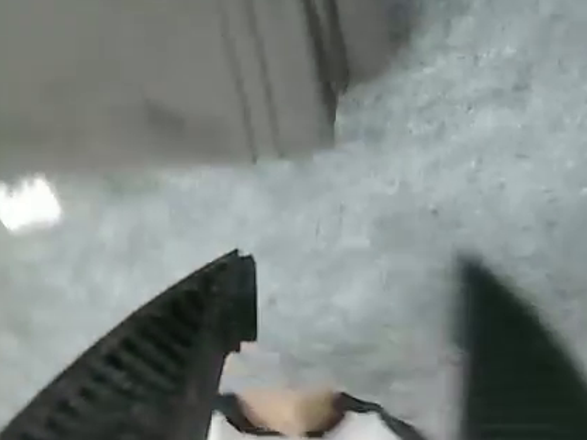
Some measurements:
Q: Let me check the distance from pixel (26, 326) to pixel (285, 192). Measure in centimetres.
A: Roughly 10.4 cm
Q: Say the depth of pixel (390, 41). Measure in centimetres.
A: Roughly 15.1 cm
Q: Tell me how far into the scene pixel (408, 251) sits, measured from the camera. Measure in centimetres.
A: Roughly 19.0 cm
